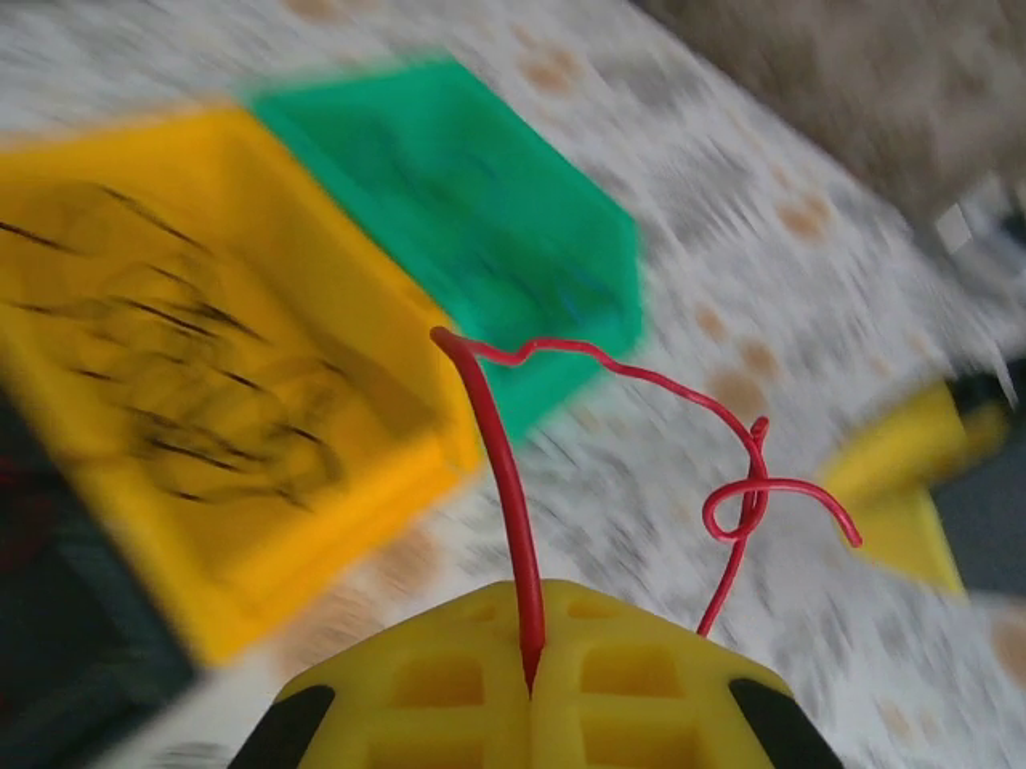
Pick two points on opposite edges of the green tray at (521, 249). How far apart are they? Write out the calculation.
Physical size ≈ 18.5 cm
Edge pixels: (349, 77), (624, 352)
Size in pixels = sqrt((624 - 349)^2 + (352 - 77)^2) = 389 px
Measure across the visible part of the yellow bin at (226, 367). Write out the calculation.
Physical size ≈ 17.8 cm
Edge pixels: (74, 138), (365, 550)
Size in pixels = sqrt((365 - 74)^2 + (550 - 138)^2) = 504 px
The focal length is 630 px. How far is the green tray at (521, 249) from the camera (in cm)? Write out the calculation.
Distance from the camera = focal length * physical size / size in pixels = 630 * 18.5 / 389 = 30.0 cm
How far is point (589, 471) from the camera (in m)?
0.308
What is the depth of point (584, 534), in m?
0.289
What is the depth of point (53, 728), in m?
0.163
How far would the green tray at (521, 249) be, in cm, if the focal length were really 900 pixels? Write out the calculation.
Distance from the camera = focal length * physical size / size in pixels = 900 * 18.5 / 389 = 42.8 cm
